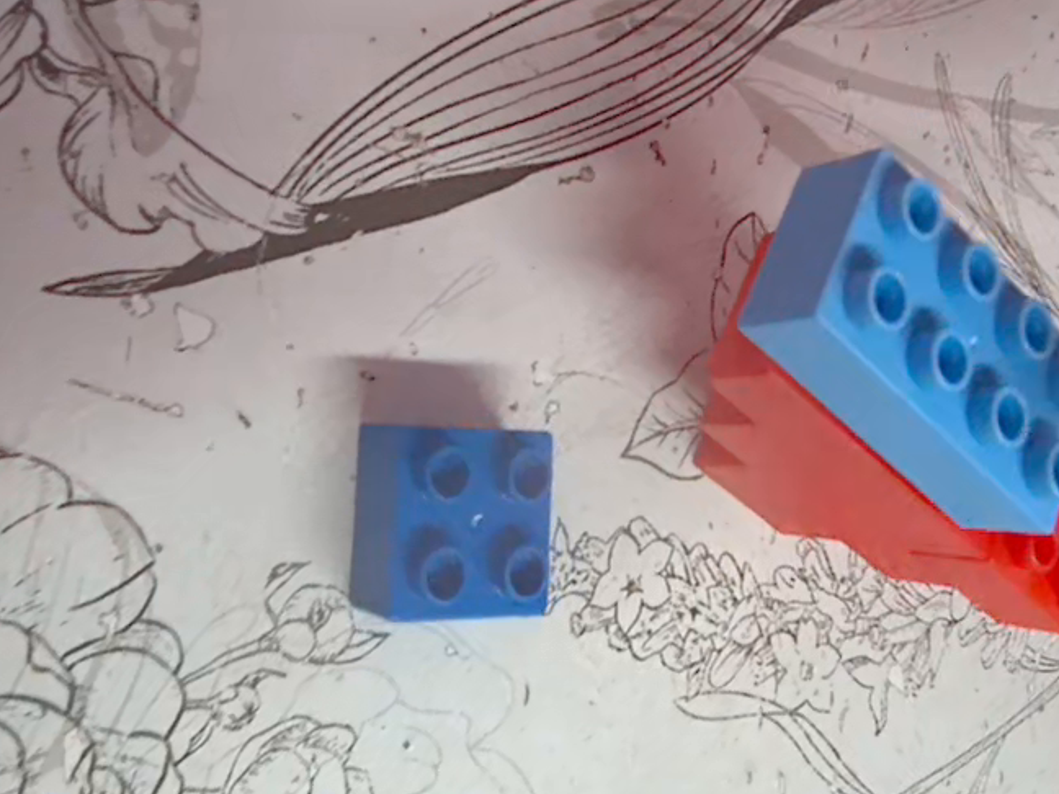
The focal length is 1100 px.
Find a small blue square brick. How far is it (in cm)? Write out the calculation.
Location: (455, 490)
Edges: (355, 521), (549, 529)
Span in the image = sqrt((549 - 355)**2 + (529 - 521)**2) = 194 px
Actual span ~ 3.5 cm
Distance from the camera = focal length * actual span / span in the image = 1100 * 3.5 / 194 = 19.8 cm
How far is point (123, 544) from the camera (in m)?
0.183
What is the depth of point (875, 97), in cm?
29.5
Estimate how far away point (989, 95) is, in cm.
32.3
